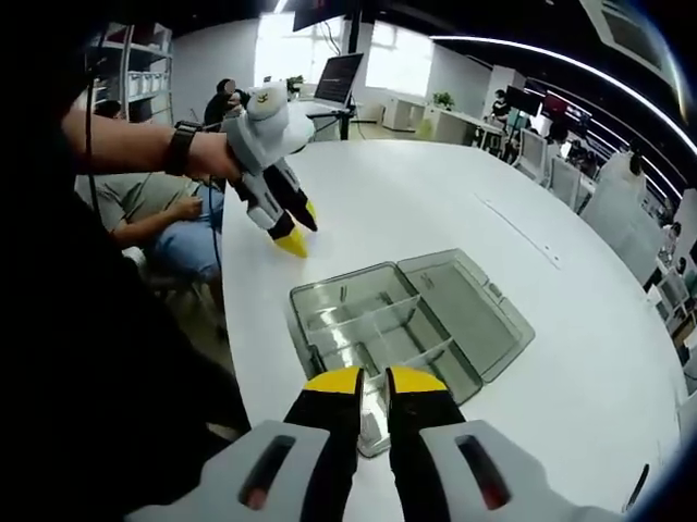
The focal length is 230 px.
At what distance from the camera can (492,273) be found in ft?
1.09

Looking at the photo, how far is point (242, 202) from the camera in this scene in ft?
1.31

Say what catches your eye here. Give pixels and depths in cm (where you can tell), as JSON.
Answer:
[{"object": "white table", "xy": [567, 359]}, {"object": "box", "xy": [407, 321], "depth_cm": 24.8}]

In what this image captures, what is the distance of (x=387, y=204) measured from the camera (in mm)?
435

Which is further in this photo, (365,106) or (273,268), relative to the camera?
(365,106)

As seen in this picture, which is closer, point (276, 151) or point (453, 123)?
point (276, 151)

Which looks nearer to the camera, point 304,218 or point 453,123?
point 304,218

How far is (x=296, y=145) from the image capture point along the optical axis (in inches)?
7.74

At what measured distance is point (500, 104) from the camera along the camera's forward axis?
2953 millimetres

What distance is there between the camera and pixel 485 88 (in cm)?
420.1

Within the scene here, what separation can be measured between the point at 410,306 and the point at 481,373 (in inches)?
3.99

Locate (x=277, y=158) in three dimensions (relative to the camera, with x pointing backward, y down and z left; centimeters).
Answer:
(-19.6, -10.5, 8.6)

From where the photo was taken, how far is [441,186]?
542mm

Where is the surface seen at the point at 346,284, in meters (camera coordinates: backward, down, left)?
(-0.240, 0.019, 0.019)

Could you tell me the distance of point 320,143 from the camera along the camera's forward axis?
2.344 feet

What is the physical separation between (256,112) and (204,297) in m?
1.27

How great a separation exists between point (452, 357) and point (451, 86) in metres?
6.33

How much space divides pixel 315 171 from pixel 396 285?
0.40 metres
